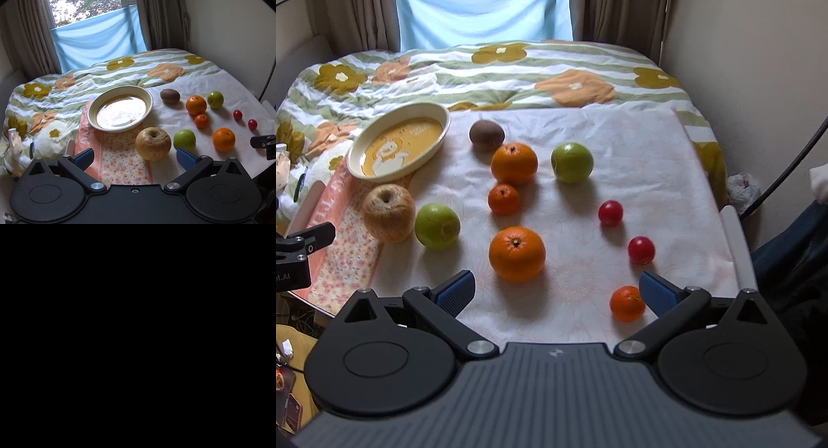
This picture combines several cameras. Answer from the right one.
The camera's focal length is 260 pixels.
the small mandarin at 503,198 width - 4.0 cm
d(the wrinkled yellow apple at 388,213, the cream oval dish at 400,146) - 19.5 cm
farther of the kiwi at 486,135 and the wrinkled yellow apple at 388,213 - the kiwi
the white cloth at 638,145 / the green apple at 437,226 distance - 32.4 cm
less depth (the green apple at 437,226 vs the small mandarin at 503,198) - the green apple
